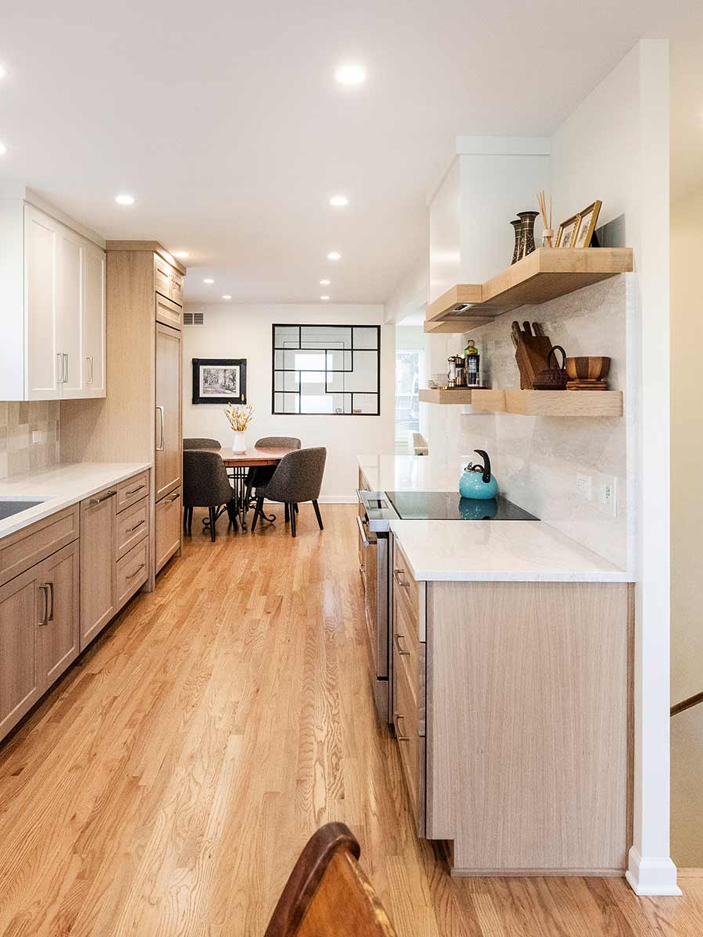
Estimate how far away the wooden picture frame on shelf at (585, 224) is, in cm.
246.3
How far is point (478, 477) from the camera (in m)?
3.725
